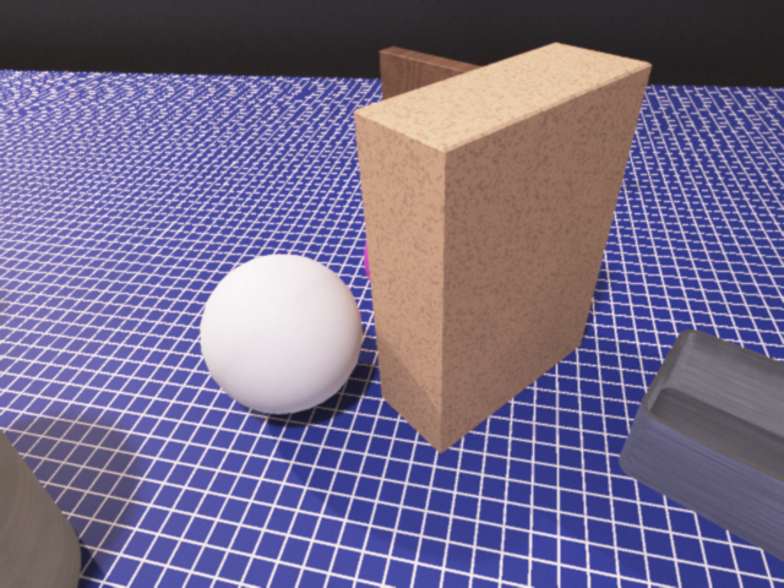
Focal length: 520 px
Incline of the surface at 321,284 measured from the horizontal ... 37 degrees
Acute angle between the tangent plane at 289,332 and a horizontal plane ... 50 degrees
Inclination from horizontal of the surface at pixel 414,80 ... 90 degrees
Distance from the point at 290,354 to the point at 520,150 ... 0.11 m
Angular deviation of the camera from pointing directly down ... 50 degrees
